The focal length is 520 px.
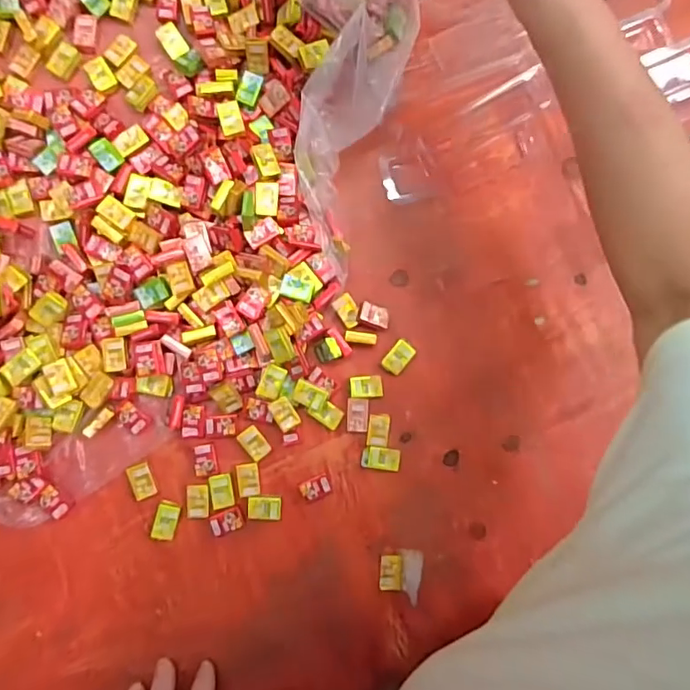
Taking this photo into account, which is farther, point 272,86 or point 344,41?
point 272,86

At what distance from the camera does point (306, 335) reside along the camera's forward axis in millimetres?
404

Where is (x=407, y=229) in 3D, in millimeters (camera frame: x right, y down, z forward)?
(53, -97, 433)

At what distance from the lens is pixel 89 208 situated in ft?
1.289

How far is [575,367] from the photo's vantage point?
17.22 inches

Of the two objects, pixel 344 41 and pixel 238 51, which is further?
pixel 238 51

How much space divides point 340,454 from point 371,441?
0.029 meters

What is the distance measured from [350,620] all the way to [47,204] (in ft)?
1.333

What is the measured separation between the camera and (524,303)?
434mm

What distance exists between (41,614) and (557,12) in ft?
1.764

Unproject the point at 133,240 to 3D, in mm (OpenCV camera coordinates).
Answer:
(-163, -81, 397)

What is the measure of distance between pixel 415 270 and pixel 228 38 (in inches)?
9.51

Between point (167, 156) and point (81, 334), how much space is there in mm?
153

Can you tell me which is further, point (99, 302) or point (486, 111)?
point (486, 111)

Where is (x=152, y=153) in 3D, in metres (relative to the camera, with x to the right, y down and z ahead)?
(-0.153, -0.153, 0.410)

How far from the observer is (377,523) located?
0.417m

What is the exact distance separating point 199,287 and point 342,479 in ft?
0.621

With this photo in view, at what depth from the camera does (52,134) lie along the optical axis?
1.332ft

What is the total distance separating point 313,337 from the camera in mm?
405

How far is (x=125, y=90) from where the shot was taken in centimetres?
41.7

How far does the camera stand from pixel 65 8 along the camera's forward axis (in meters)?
0.411
